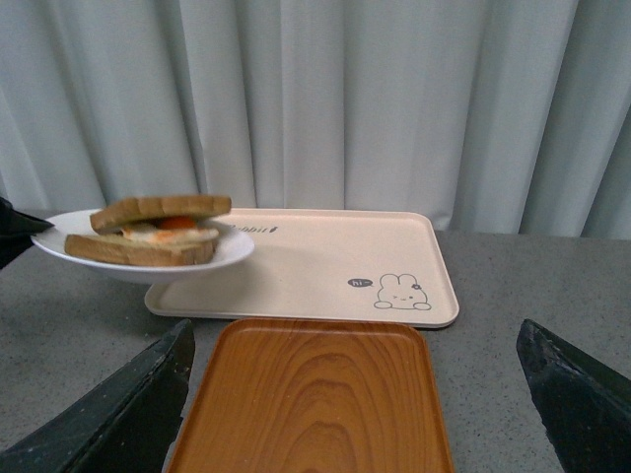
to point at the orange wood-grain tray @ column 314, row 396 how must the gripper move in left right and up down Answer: Left 1.1 cm and down 23.9 cm.
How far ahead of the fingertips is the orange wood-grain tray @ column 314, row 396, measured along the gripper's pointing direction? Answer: Around 16.8 cm.
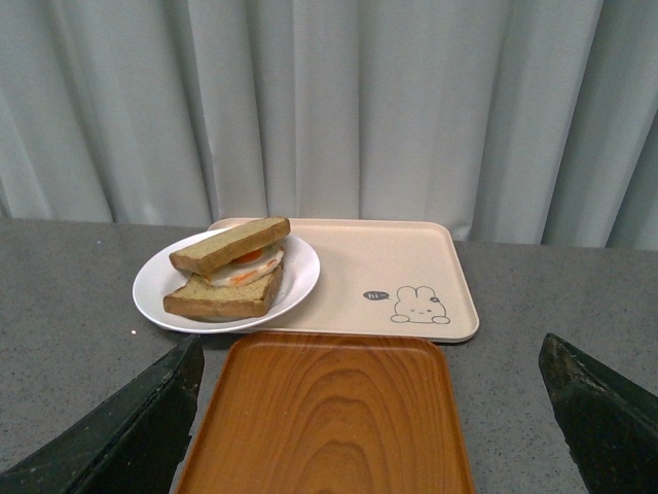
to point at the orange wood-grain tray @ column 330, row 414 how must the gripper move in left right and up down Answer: Left 0.8 cm and down 24.0 cm.
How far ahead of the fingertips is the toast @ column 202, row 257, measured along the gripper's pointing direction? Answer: Around 33.0 cm.
